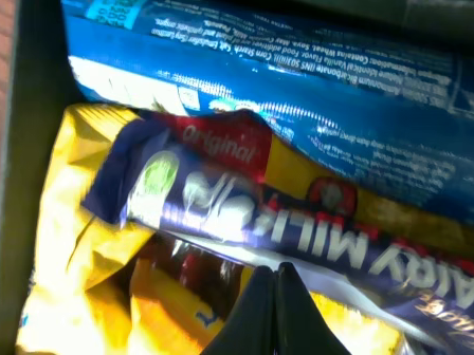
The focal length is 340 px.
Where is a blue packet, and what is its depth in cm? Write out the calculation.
Pixel: (468, 137)
Opposite edges: (315, 161), (346, 29)
Apparent size = √((346 − 315)² + (161 − 29)²) = 136 px
Actual size ≈ 3.8 cm
Distance = focal length × actual size / apparent size = 340 × 3.8 / 136 = 9.5 cm
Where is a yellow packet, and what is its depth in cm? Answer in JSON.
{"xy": [77, 322], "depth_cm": 13.4}
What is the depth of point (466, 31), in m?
0.08
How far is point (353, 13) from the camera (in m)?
0.09
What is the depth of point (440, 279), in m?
0.09
